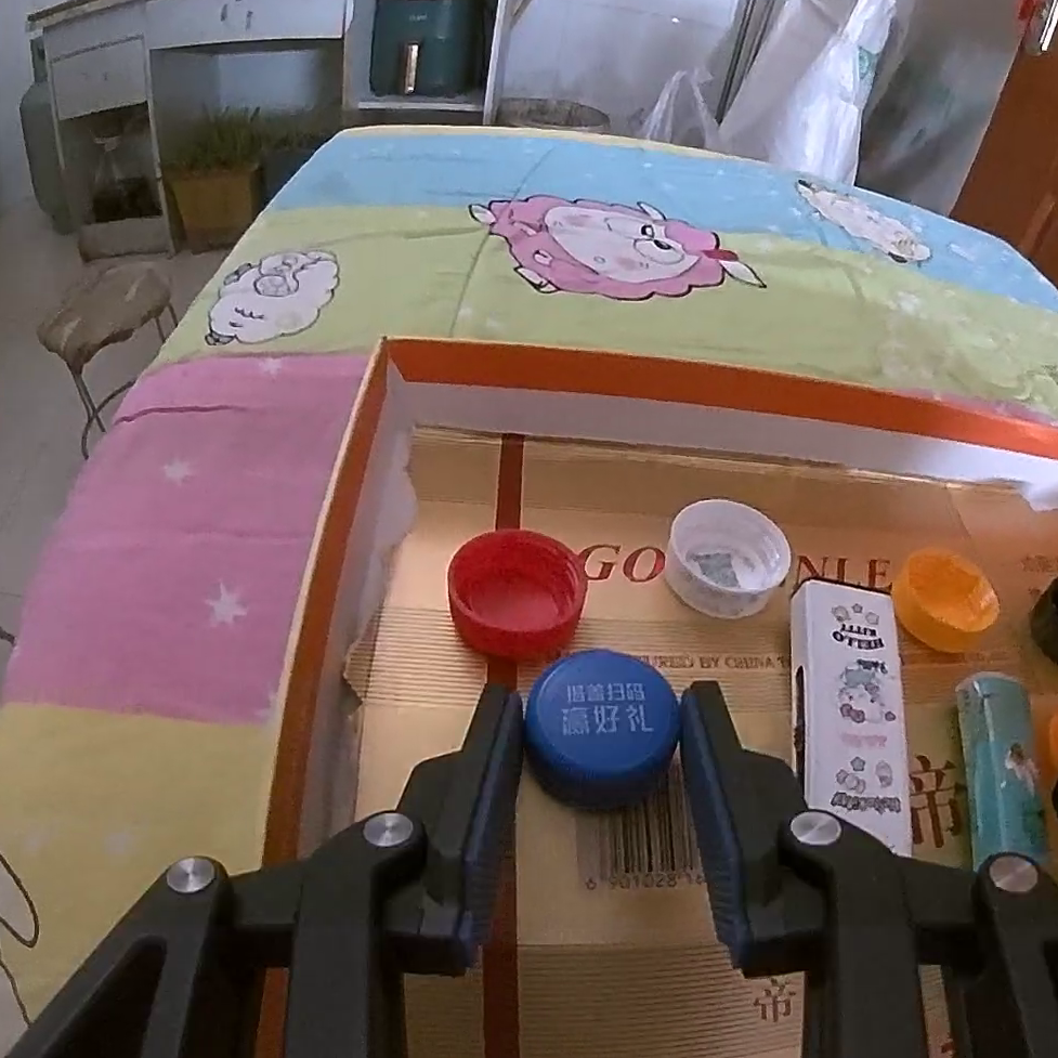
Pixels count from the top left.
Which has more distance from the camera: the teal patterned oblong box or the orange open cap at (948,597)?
The orange open cap is further.

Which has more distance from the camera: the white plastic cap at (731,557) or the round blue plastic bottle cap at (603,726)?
The white plastic cap is further.

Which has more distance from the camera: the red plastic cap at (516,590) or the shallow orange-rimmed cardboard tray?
The shallow orange-rimmed cardboard tray is further.

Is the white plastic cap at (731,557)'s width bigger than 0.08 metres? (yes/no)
No.

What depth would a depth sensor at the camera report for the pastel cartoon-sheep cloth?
Roughly 0.277 metres from the viewpoint.

